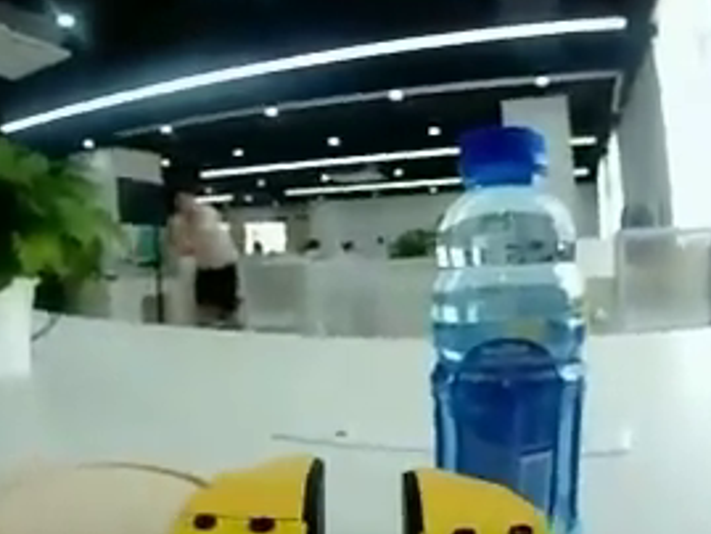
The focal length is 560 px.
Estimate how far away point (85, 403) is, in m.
0.53
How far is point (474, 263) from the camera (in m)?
0.22
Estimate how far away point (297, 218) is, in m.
5.18
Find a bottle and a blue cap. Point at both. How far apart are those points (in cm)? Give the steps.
Bottle: at (511, 284), depth ≈ 21.1 cm
Blue cap: at (498, 157), depth ≈ 22.7 cm
Gap across the image ≈ 5.0 cm
Depth gap = 22.7 - 21.1 = 1.6 cm
Total distance = sqrt(gap across the image^2 + depth gap^2) = sqrt(5.0^2 + 1.6^2) = 5.2 cm
